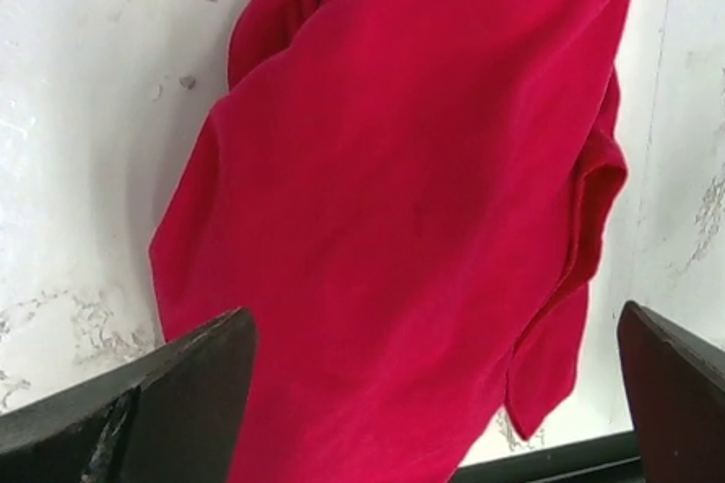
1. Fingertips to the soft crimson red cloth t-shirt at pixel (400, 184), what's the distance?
8.6 cm
